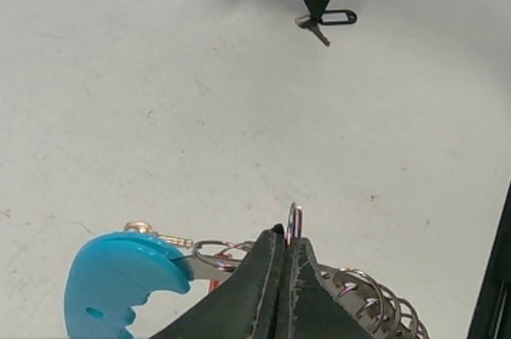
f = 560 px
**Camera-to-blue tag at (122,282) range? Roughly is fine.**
185 millimeters.

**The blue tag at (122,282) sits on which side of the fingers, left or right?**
Left.

